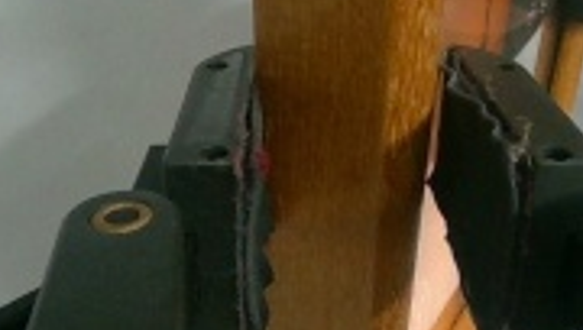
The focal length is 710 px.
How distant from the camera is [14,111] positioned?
16.0cm

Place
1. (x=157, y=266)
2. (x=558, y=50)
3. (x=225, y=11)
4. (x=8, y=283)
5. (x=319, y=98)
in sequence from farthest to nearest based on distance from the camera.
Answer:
(x=225, y=11) → (x=558, y=50) → (x=8, y=283) → (x=319, y=98) → (x=157, y=266)

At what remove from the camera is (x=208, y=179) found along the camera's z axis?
0.248 ft

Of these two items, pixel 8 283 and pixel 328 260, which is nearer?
pixel 328 260

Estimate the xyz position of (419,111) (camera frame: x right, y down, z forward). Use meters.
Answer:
(0.017, -0.007, 0.093)

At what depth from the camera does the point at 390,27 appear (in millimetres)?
80

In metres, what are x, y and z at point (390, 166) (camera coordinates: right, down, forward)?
(0.013, 0.000, 0.091)

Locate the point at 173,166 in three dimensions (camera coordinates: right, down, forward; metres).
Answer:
(-0.013, 0.000, 0.075)

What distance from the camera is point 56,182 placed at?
0.520ft

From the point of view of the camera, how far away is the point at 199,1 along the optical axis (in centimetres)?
20.6

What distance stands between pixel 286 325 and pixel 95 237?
0.163ft

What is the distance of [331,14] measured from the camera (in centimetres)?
8.2

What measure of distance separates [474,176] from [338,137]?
0.057 feet

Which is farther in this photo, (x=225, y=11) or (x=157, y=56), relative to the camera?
(x=225, y=11)

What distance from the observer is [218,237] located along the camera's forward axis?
7.8 centimetres

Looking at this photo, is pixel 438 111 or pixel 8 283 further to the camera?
pixel 8 283

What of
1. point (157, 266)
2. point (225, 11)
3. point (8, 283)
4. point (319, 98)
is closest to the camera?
point (157, 266)

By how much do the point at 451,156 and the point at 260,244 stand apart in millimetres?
28

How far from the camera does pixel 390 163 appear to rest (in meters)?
0.09

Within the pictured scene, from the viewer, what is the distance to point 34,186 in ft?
0.51

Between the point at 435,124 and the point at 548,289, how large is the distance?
28mm

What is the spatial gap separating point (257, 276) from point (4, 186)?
0.09m

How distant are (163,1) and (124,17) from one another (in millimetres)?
15
